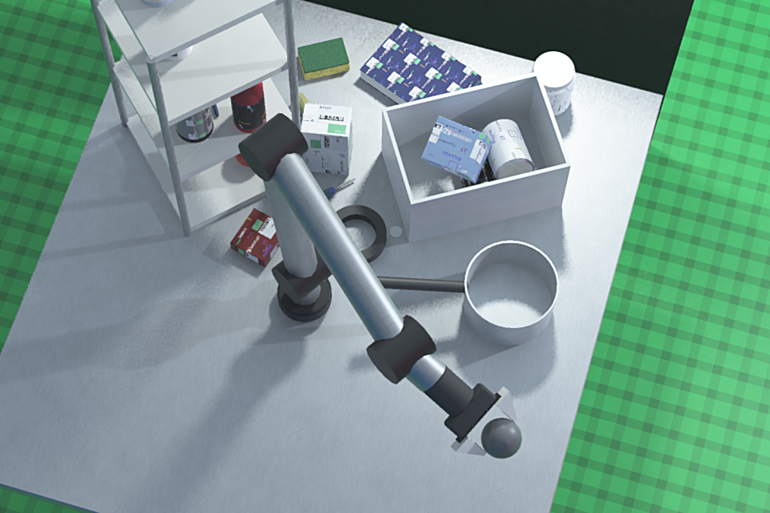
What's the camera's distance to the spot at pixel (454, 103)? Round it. 11 ft
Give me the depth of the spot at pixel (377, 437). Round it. 11 ft
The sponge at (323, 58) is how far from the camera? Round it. 12 ft
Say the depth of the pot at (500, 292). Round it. 11 ft
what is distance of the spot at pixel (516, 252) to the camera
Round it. 11 ft
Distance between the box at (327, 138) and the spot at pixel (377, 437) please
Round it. 2 ft
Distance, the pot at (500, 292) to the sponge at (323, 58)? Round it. 2 ft
